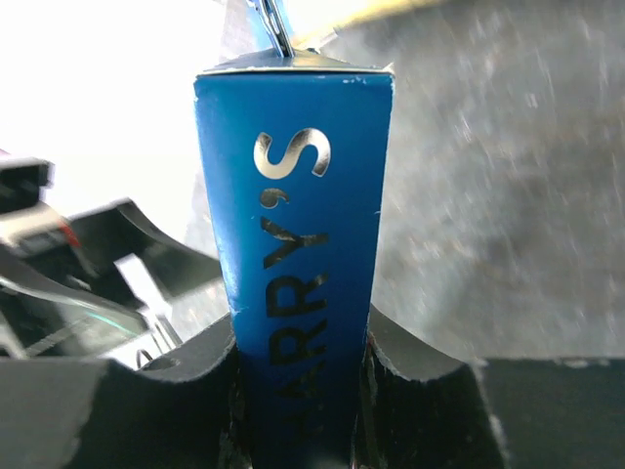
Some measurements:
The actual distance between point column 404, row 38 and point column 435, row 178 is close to 0.132 metres.
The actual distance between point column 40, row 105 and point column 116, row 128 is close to 0.127 metres.
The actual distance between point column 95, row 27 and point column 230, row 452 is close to 0.870 metres.
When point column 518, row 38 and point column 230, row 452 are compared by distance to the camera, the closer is point column 230, row 452.
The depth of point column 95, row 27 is 0.713 metres.
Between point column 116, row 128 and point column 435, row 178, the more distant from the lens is point column 116, row 128.
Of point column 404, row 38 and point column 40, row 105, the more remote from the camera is point column 40, row 105.
